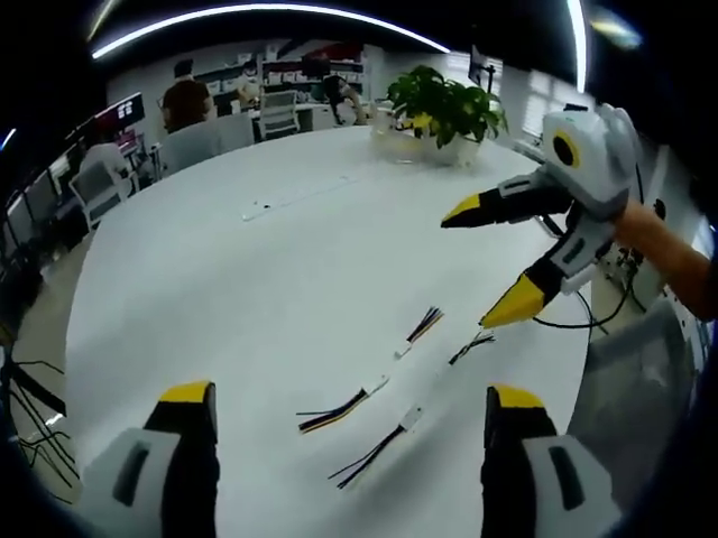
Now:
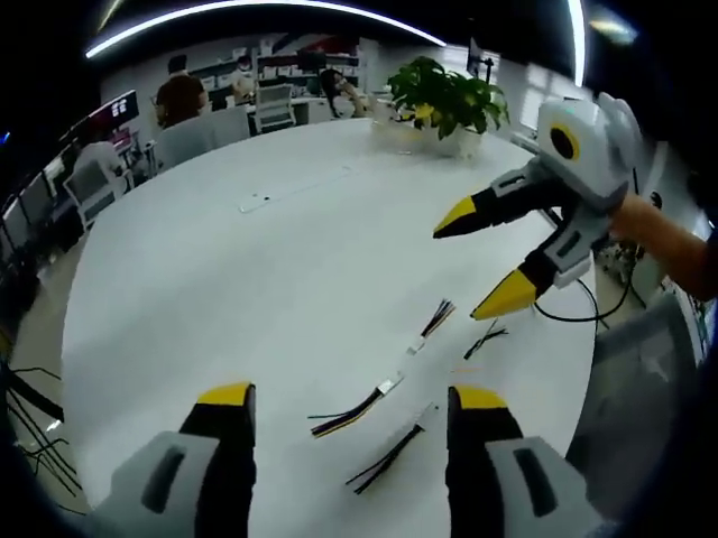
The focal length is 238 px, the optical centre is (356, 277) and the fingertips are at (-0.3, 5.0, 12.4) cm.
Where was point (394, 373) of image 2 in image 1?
[379, 376]
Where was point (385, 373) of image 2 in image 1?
[371, 376]
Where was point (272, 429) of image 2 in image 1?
[261, 424]
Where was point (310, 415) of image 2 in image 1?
[298, 411]
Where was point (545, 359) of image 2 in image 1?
[535, 365]
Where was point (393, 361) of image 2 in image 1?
[380, 365]
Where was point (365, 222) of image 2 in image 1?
[361, 230]
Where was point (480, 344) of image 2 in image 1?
[466, 350]
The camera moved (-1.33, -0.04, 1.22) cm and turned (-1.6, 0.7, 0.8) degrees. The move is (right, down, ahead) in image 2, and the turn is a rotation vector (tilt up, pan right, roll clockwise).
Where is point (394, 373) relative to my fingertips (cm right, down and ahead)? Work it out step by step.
In image 1: (379, 376)
Lens distortion: too large to triangulate
Depth ≈ 19.8 cm
Right of the camera ≈ 3.4 cm
Down from the camera ≈ 8.6 cm
Offset = (right, down, depth) - fingertips = (3.4, 8.6, 19.8) - (-0.3, 5.0, 12.4) = (3.7, 3.6, 7.4) cm
Between the fingers? no
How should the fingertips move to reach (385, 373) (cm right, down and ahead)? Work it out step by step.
In image 1: (371, 376)
Lens distortion: small
Corrected for the turn = (371, 376) rotated by (1.6, -0.7, -0.8) degrees = (369, 368)
Parallax in x = 369 - 385 = -16 px
Pixels from centre = 369 - 356 = 13 px
Depth = (focal length × move right - pixels from centre × move ahead) / parallax = (238 × (-1.33) - 13 × 1.22) / (-16) = (-316.54 - 15.86) / (-16) = -332.4 / (-16) = 20.8 cm
Right of the camera ≈ 2.7 cm
Down from the camera ≈ 9.0 cm
Offset = (right, down, depth) - fingertips = (2.7, 9.0, 20.8) - (-0.3, 5.0, 12.4) = (3.0, 4.0, 8.4) cm
Between the fingers? no
